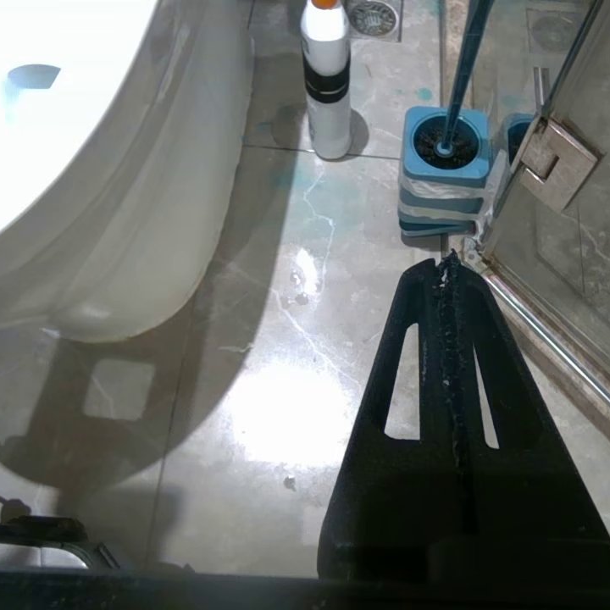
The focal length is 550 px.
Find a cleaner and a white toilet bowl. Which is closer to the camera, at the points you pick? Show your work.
Cleaner: pixel (326, 28), depth: about 61.0 cm
White toilet bowl: pixel (36, 197), depth: about 33.7 cm
Depths: 33.7 < 61.0
Closer to the camera: white toilet bowl
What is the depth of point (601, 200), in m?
0.49
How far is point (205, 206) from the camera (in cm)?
70.5
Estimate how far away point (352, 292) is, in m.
0.75
